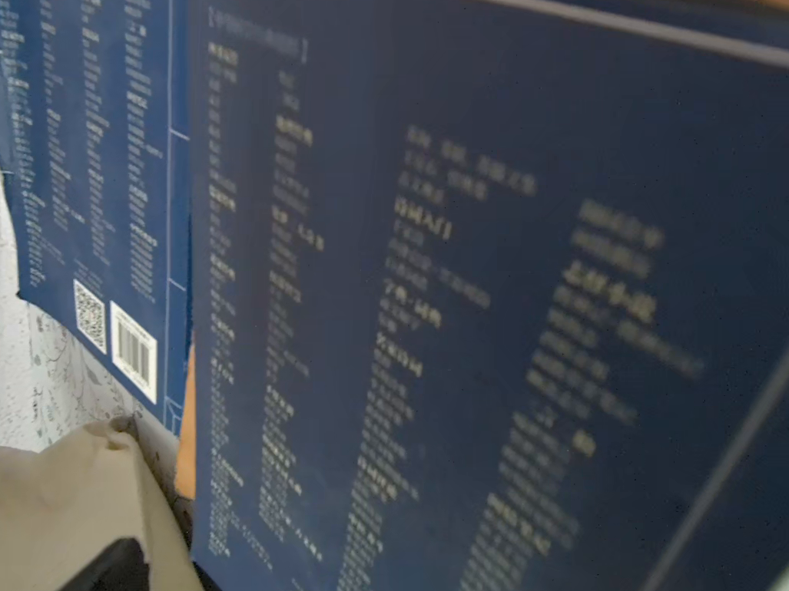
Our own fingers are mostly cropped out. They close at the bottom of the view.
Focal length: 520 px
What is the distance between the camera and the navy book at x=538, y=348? Approx. 7.7 centimeters.
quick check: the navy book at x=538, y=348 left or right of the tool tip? Right.
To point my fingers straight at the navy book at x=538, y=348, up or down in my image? Up.
